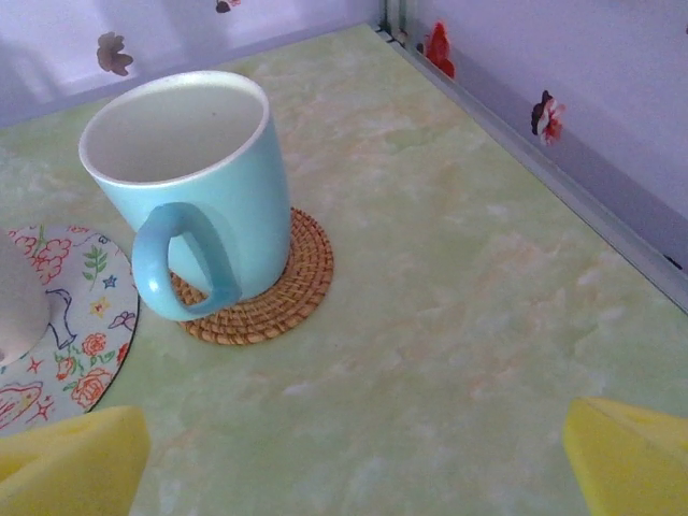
**How big a vertical shift, in the gripper's frame, aims the gripper at the light blue cup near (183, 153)? Use a full sentence.**
In the eye-in-hand camera, the up/down gap between the gripper's aim and the light blue cup is 2.9 cm up.

**After going 5.5 cm forward, am I still short of the flowered coaster near (60, 378)? Return a boolean.**
true

**Lateral shift needed to align the end effector with the flowered coaster near (60, 378)? Use a full sentence.**
To be in line with the flowered coaster near (60, 378), the fingertips should slide 16.1 cm to the left.

**find the forward offset of the woven coaster near (261, 317) from the fingertips along the gripper's axis
Use a full sentence.**
Depth-wise, along the approach, the woven coaster near (261, 317) lies in front of the fingers by 13.6 cm.

**Along the gripper's pointing direction, would the light blue cup lie beyond a 30 cm advance? Return a boolean.**
false

**With respect to the gripper, is the light blue cup located on the left or on the right? Use a full sentence.**
Relative to the gripper, the light blue cup is on the left.

